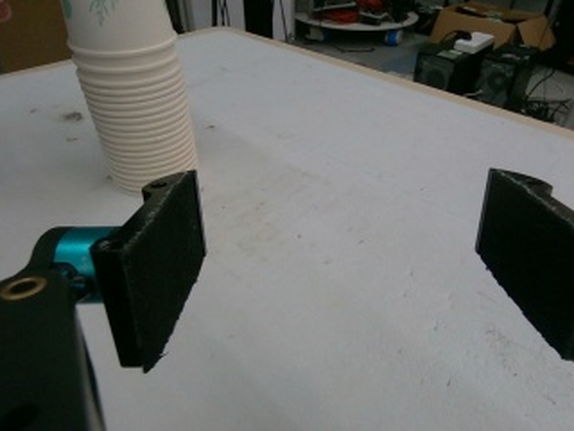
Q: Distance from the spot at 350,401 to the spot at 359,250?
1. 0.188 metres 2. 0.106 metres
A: 2
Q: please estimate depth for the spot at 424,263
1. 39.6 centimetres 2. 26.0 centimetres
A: 2
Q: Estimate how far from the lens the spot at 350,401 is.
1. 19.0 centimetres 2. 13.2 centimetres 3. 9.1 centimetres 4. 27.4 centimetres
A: 1
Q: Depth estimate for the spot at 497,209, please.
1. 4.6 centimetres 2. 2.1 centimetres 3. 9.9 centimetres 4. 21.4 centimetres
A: 3
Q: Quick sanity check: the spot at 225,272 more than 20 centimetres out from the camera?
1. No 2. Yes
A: 2
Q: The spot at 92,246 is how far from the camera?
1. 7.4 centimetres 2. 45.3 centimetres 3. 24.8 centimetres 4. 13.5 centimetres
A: 1
